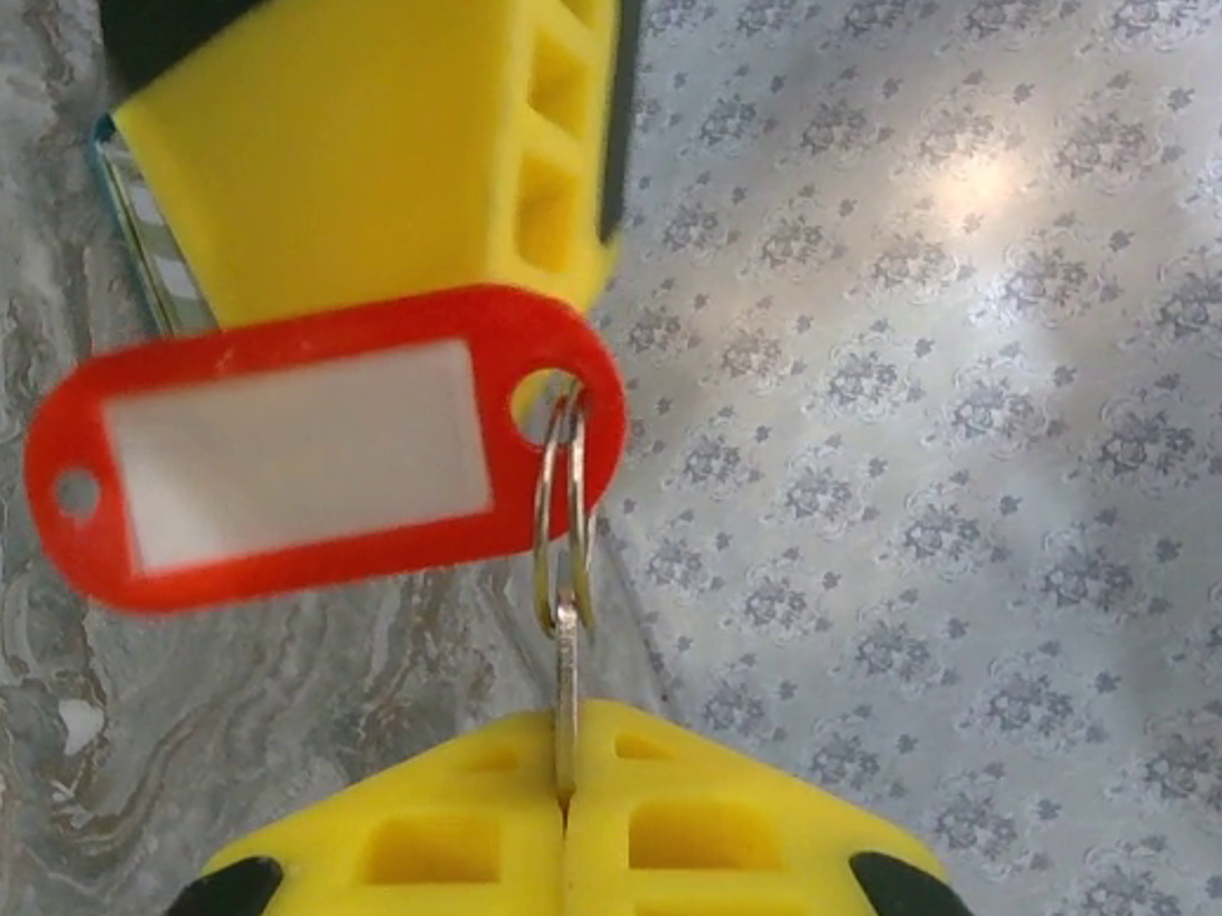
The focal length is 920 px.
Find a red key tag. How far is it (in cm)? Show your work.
Location: (337, 446)
Opposite edges: (304, 318), (349, 580)
Span in the image = √((349 - 304)² + (580 - 318)²) = 266 px
True span ≈ 2.3 cm
Distance = focal length × true span / span in the image = 920 × 2.3 / 266 = 8.0 cm
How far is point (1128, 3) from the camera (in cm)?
56.5
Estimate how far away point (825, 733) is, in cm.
64.4
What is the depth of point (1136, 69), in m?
0.560
